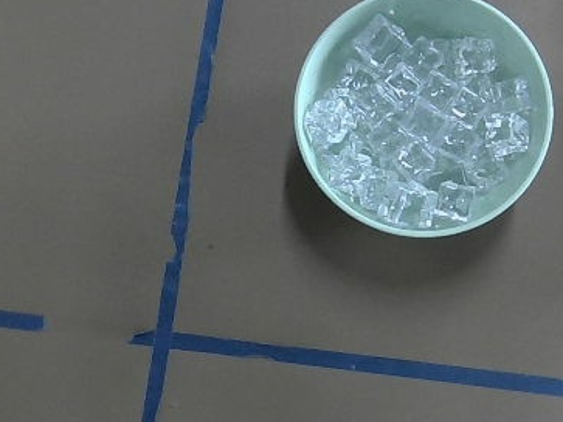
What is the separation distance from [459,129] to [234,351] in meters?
0.182

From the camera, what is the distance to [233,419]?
417mm

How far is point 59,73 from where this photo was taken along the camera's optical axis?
458mm

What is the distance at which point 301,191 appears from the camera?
0.431 meters

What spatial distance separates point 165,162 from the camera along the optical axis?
0.443 m

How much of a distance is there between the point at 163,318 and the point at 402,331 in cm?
14.1

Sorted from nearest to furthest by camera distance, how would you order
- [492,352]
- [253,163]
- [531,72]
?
[531,72], [492,352], [253,163]

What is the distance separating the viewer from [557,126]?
0.420m

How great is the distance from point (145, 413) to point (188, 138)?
0.165 meters

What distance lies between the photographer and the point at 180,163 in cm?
44.2

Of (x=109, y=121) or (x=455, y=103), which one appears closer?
(x=455, y=103)

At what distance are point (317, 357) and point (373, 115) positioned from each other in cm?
14.3

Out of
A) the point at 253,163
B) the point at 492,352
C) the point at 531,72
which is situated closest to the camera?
the point at 531,72

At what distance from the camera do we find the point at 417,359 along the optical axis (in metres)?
0.410

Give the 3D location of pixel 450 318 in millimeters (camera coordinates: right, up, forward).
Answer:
(98, -63, 411)

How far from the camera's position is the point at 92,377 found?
16.92 inches

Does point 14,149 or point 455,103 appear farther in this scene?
point 14,149

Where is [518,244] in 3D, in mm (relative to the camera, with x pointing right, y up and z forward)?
(139, -20, 413)

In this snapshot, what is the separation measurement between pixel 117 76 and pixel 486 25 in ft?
0.738

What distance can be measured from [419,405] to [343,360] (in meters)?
0.050

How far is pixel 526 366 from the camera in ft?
1.322

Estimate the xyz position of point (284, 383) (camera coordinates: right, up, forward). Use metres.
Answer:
(0.002, -0.100, 0.417)
